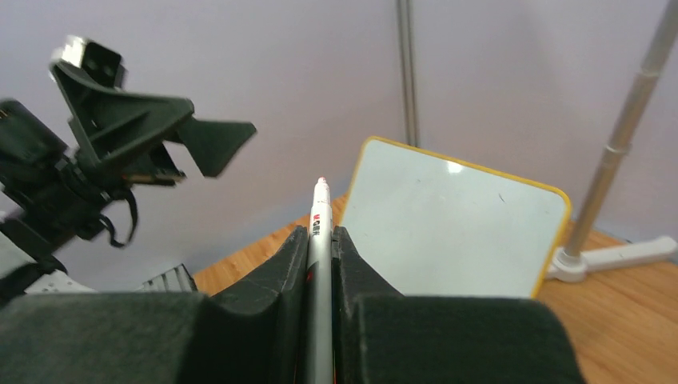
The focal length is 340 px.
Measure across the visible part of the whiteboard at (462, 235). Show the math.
True span ≈ 34.0 cm
Opposite edges: (347, 203), (549, 260)
Span in pixels = √((549 − 347)² + (260 − 203)²) = 210 px
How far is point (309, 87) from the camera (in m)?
0.815
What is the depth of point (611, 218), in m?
0.663
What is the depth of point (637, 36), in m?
0.525
